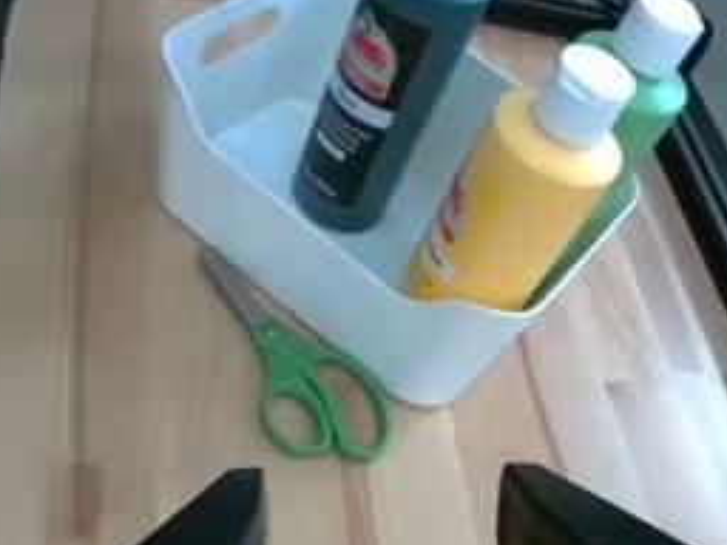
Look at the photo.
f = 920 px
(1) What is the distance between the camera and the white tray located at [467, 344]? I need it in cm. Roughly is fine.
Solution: 37 cm
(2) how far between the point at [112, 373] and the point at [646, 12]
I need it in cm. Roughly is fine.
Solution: 25 cm
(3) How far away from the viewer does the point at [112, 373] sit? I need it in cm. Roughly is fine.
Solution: 37 cm
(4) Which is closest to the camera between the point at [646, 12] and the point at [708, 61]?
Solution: the point at [646, 12]
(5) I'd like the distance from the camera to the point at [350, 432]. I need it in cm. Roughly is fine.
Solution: 39 cm
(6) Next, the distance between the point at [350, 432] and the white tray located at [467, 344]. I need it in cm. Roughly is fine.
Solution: 6 cm
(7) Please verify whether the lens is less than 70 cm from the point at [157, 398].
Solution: yes
